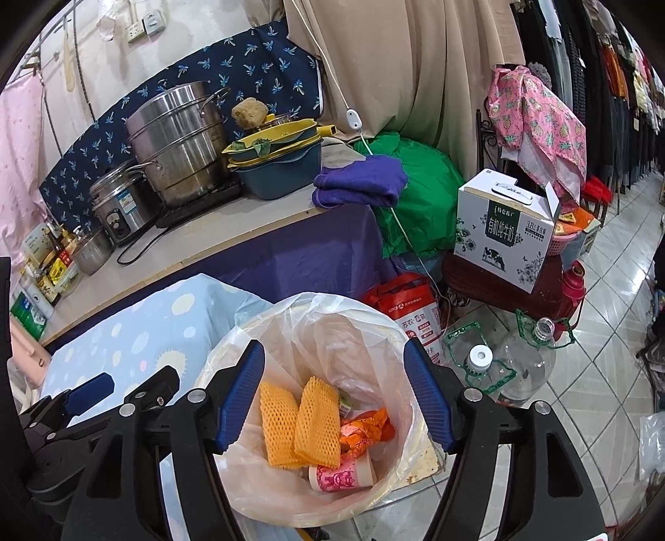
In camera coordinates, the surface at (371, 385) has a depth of 359 mm.
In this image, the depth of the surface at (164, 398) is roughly 106 mm.
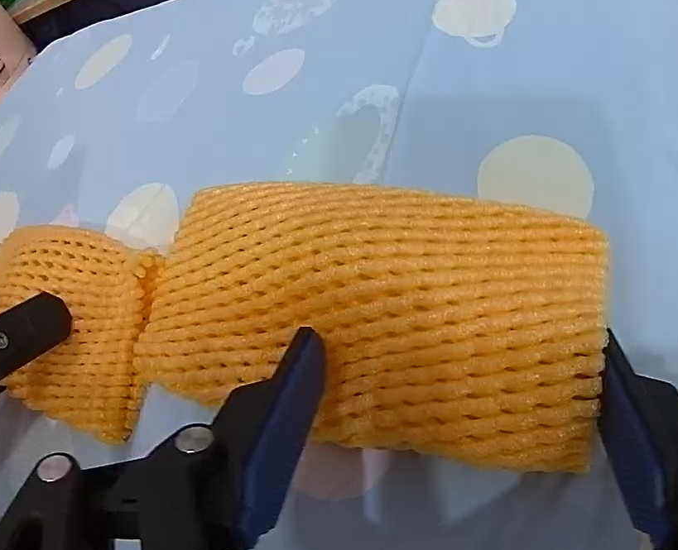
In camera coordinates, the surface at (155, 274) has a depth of 163 mm.
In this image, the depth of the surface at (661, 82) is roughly 131 mm.
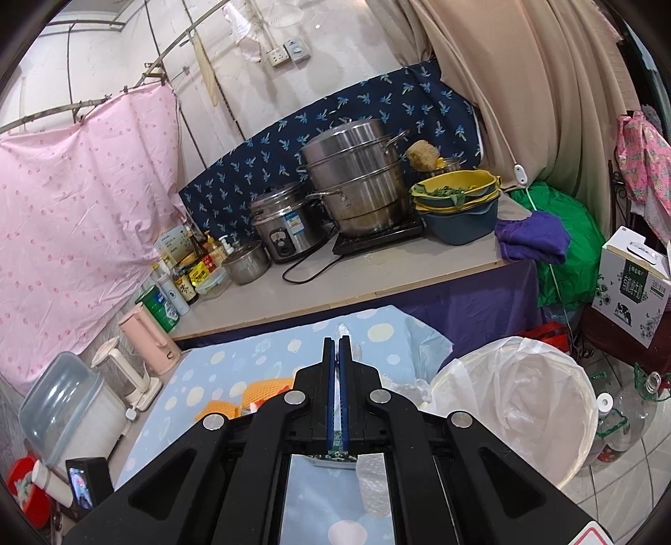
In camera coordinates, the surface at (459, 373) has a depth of 329 mm.
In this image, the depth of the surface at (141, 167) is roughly 871 mm.
